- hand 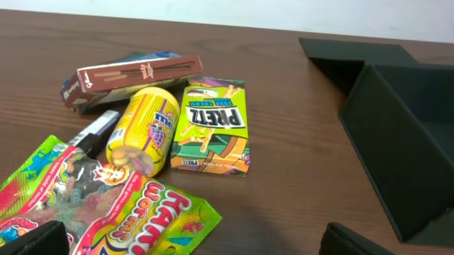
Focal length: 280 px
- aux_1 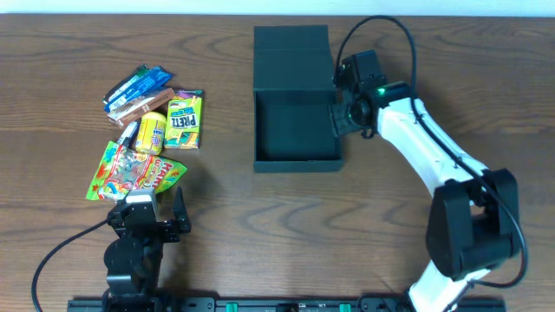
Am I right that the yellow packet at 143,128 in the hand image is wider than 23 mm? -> Yes
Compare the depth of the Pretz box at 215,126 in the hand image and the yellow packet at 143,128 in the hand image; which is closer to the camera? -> The yellow packet
